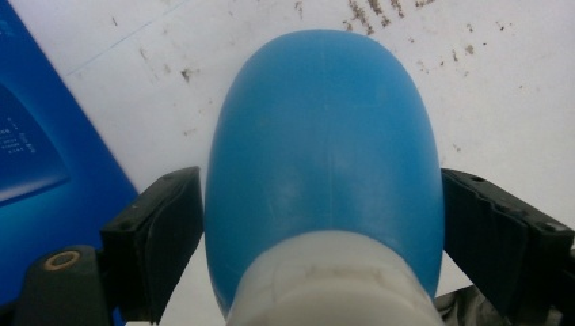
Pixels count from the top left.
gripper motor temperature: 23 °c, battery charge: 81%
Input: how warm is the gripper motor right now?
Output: 23 °c
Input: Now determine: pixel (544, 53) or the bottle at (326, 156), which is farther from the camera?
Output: pixel (544, 53)
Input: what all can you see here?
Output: a blue and white bottle, black gripper fingers, a flat blue item, a white surface with specks
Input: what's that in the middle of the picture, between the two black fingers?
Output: it looks like a blue plastic bottle with a white cap.
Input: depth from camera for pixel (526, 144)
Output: 21.4 centimetres
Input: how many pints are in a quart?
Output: 2 pints
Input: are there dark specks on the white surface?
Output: yes, a bunch of them
